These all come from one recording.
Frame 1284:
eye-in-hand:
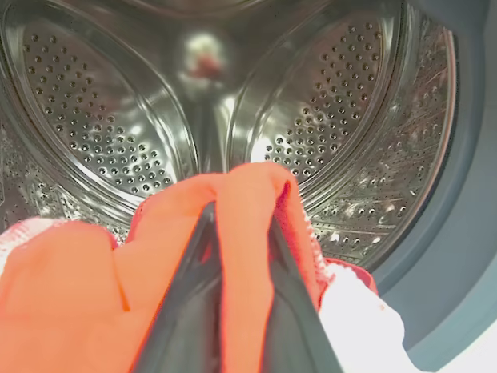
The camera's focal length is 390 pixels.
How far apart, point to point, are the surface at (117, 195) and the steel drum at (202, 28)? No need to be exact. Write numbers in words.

Twenty-five centimetres.

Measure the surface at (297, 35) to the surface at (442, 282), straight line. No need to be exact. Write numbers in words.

Thirty-four centimetres.

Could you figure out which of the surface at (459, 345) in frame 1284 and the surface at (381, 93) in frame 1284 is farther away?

The surface at (381, 93) in frame 1284.

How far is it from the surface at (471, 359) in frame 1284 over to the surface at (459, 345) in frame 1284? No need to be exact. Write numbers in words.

Two centimetres.

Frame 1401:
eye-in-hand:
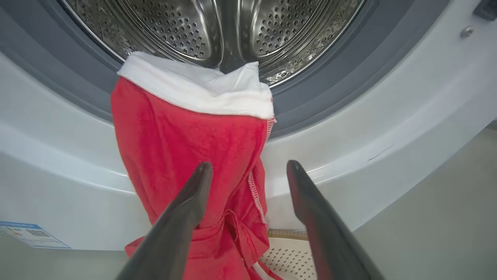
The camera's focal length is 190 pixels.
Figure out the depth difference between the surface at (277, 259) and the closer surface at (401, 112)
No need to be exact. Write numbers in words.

Eighteen centimetres.

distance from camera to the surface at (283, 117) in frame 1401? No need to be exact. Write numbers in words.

Twenty centimetres.

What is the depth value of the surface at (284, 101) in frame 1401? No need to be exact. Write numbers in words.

Twenty centimetres.

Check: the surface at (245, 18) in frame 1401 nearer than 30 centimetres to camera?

No.

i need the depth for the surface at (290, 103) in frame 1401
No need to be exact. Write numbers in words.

Twenty centimetres.

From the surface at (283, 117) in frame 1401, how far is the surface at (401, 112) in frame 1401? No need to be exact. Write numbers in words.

Eleven centimetres.

